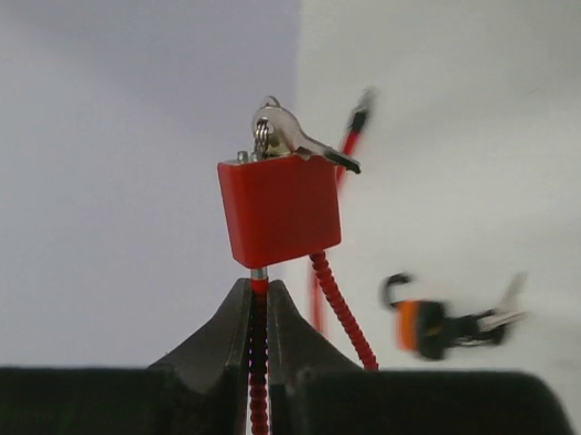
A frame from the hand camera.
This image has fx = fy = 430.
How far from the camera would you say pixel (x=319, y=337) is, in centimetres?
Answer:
9.3 cm
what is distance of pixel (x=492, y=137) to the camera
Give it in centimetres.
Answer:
31.4 cm
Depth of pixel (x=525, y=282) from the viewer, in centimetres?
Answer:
27.9 cm
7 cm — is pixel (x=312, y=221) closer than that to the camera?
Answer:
no
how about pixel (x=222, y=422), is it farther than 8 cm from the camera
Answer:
no
